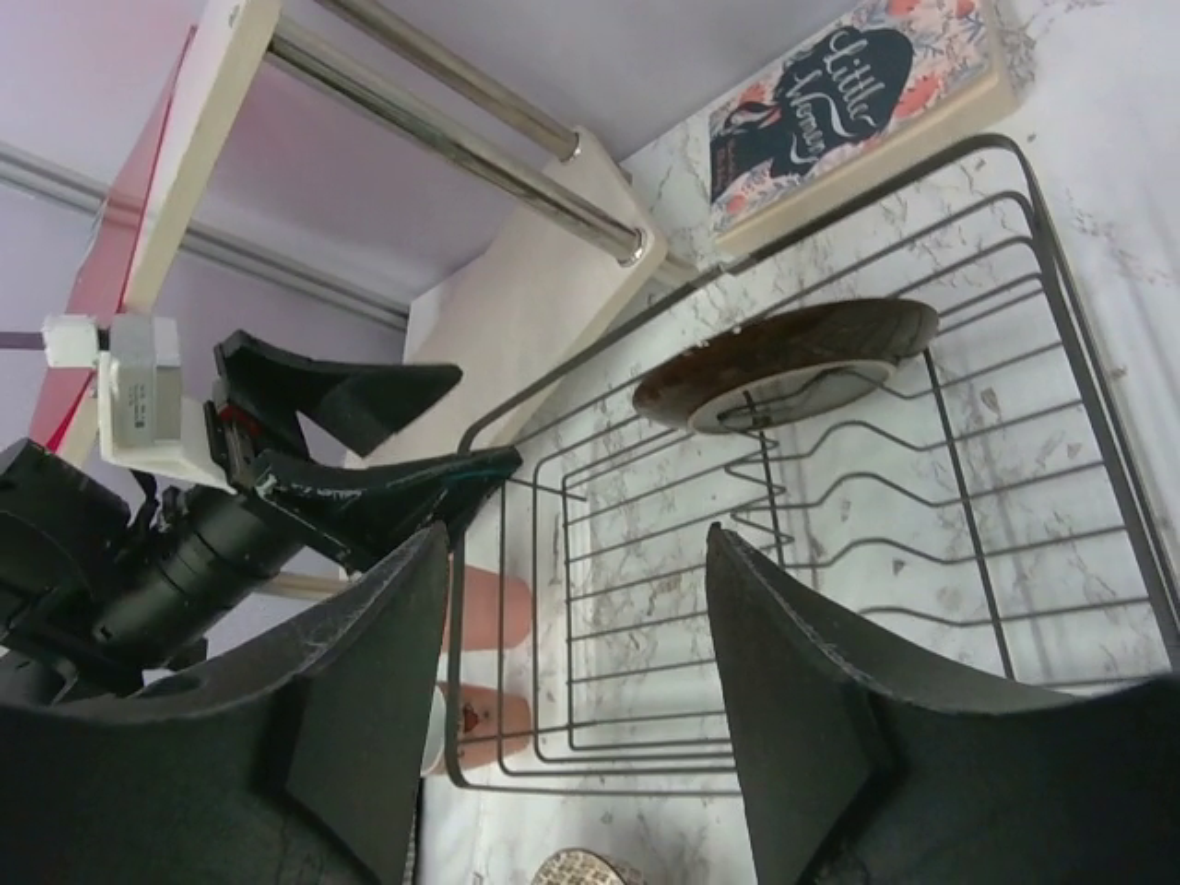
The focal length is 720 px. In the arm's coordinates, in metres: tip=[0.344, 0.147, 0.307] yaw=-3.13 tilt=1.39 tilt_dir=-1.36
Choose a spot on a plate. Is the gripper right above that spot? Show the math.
Plate: pixel (801, 364)
Spot straight below the gripper: (1056, 664)
Error right in the image ≈ -0.034 m
Error up in the image ≈ 0.124 m
Image right, in the arm's axes = (cos(yaw), sin(yaw)) = (cos(-3.13), sin(-3.13)) = (-1.000, -0.012)
Image up, in the arm's axes = (-sin(yaw), cos(yaw)) = (0.012, -1.000)
Move = error right · image right + error up · image up = -0.034 · (-1.000, -0.012) + 0.124 · (0.012, -1.000) = (0.035, -0.124) m
Target = tip + move = (0.344, 0.147) + (0.035, -0.124) = (0.379, 0.023) m
Length of the move = √(0.035² + (-0.124)²) = 0.129 m
Lined up (within 0.02 m)? 0.129 ≥ 0.02, so no
